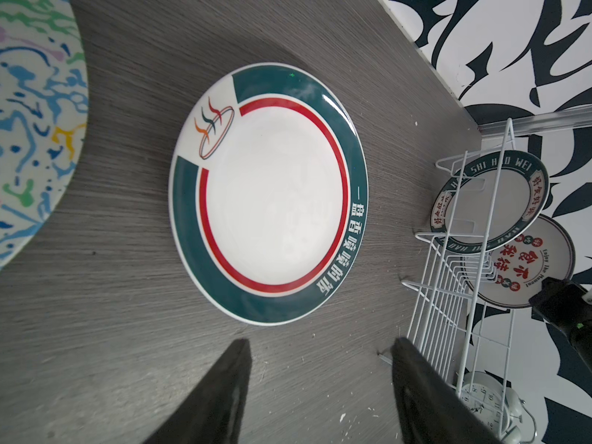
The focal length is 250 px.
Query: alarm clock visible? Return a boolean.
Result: false
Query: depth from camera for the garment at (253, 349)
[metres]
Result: I can't see the garment here.
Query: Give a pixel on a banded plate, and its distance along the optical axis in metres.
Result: (269, 196), 0.22 m
